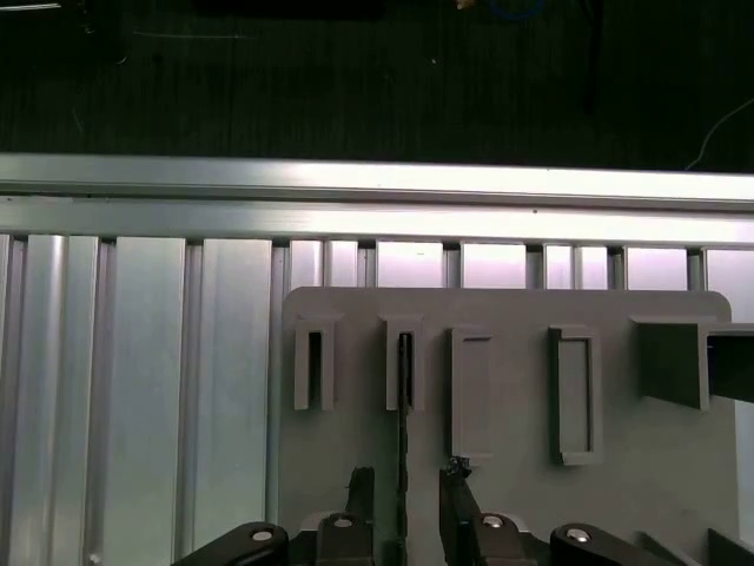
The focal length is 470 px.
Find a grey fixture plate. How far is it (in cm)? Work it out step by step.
Position in the image: (657, 471)
Endpoints: (280, 425), (734, 429)
Size in pixels = sqrt((734 - 280)**2 + (429 - 425)**2) = 454 px
True size ~ 20.9 cm
Depth = focal length * true size / size in pixels = 470 * 20.9 / 454 = 21.6 cm
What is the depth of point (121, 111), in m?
1.031
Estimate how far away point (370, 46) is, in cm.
106.2
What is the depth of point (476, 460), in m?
0.198
